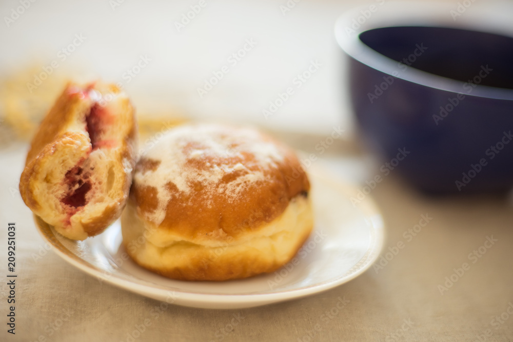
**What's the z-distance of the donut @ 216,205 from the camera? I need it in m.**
The donut @ 216,205 is at a depth of 0.276 meters.

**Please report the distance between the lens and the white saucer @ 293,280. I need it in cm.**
In this image, the depth of the white saucer @ 293,280 is roughly 28.5 centimeters.

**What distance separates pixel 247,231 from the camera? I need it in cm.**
Looking through the camera, pixel 247,231 is about 27.7 centimeters away.

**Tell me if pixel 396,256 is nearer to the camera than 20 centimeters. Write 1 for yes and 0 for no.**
0

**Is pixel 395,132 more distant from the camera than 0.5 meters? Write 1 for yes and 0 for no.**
0

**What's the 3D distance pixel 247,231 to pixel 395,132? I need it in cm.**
From pixel 247,231 to pixel 395,132 it is 11.6 centimeters.

